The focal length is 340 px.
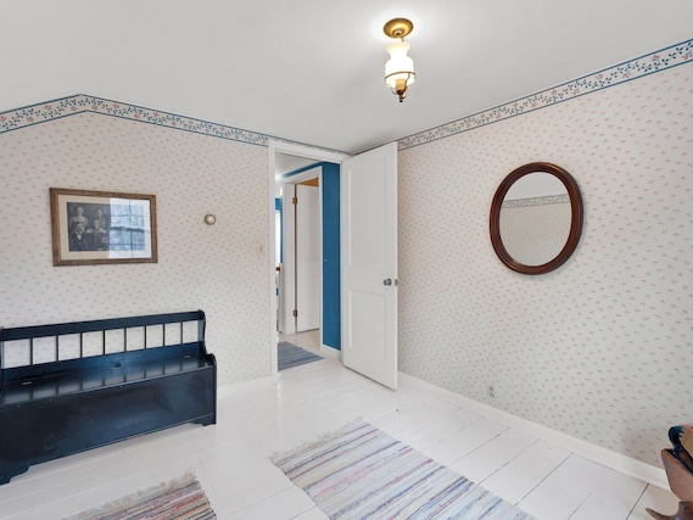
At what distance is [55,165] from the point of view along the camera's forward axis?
7.36ft

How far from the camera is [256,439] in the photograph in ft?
7.58

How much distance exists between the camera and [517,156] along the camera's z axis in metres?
2.36

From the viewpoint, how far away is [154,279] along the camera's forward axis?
2593mm

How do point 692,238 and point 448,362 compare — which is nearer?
point 692,238

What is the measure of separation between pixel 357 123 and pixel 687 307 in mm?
2389

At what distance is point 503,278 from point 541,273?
0.90 ft

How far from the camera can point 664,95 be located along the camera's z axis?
176 cm

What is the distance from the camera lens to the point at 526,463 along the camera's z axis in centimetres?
202

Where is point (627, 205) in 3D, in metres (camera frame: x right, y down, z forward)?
(1.58, -0.31, 1.89)

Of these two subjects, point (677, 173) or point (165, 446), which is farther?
point (165, 446)

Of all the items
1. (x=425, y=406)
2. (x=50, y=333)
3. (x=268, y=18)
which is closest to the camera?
(x=268, y=18)

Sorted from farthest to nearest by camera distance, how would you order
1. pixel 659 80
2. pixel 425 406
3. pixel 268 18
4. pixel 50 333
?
pixel 425 406 > pixel 50 333 > pixel 659 80 > pixel 268 18

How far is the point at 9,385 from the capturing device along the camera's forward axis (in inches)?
81.9

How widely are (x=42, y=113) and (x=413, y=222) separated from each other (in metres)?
2.76

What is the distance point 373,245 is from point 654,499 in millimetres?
2415

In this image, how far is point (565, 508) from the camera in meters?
1.67

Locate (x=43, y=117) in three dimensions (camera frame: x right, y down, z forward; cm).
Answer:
(-191, -90, 220)

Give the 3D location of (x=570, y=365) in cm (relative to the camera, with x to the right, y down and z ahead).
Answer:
(142, 67, 213)

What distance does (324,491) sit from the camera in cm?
182

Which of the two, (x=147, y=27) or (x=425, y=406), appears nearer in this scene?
(x=147, y=27)

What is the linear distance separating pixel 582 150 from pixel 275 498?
262 cm

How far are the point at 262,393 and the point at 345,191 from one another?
208 cm
